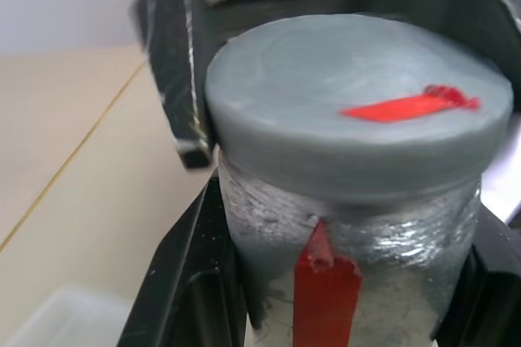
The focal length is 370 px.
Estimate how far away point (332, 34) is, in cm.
6.7
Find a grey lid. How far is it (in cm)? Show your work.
Location: (282, 81)
Opposite edges: (210, 108), (511, 108)
Size in the image = 511 - 210 = 301 px
True size ≈ 4.4 cm
Depth = focal length × true size / size in the image = 370 × 4.4 / 301 = 5.4 cm
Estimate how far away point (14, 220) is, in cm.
31.2
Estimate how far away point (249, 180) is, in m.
0.06
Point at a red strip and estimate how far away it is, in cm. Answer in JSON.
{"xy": [325, 326], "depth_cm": 6.1}
